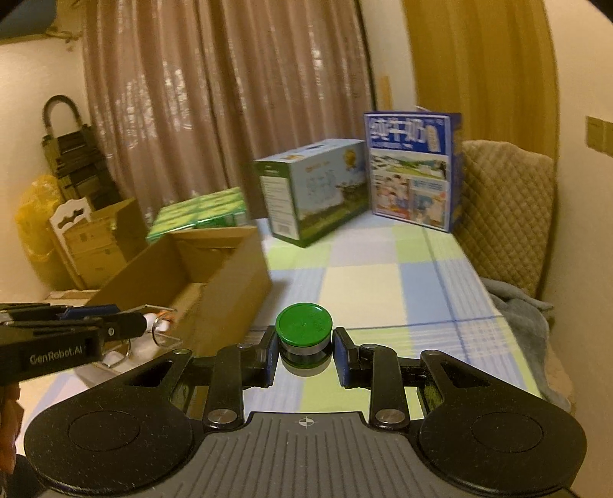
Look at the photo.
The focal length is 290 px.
Prompt: Which of the spot at [183, 290] and the spot at [277, 225] is at the greater distance from the camera?
Response: The spot at [277, 225].

Prompt: What distance is the spot at [318, 238] from the camera at?
Response: 68.7 cm.

Prompt: Would the spot at [373, 433] be more than 2 cm from the camera in this shot?
Response: Yes.

Prompt: Out of the spot at [202, 282] and the spot at [483, 328], which one is the farther away?
Response: The spot at [202, 282].

Prompt: If I'm looking through this camera, how far away is the spot at [299, 292]?
Response: 52.6 cm.

Prompt: How much is the distance from the spot at [277, 225] to the spot at [202, 282]?
Response: 23.0 cm.

Prompt: How far do you reckon the spot at [318, 238] is from the spot at [299, 292]?
Response: 20.2 cm.

